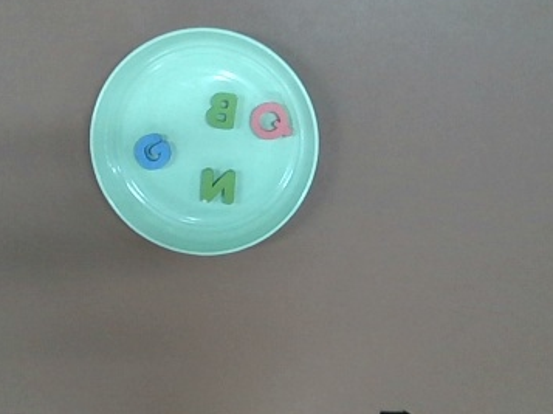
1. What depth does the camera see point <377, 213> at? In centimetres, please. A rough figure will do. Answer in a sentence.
Point <377, 213> appears at a camera distance of 56 cm.
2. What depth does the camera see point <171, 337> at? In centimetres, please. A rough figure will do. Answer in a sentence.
Point <171, 337> appears at a camera distance of 59 cm.
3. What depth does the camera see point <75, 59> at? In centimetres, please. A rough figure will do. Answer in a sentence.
Point <75, 59> appears at a camera distance of 52 cm.
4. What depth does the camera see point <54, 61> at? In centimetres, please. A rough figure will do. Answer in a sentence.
Point <54, 61> appears at a camera distance of 52 cm.
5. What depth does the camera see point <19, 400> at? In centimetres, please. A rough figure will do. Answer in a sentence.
Point <19, 400> appears at a camera distance of 60 cm.
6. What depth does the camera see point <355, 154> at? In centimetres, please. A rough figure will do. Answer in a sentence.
Point <355, 154> appears at a camera distance of 55 cm.
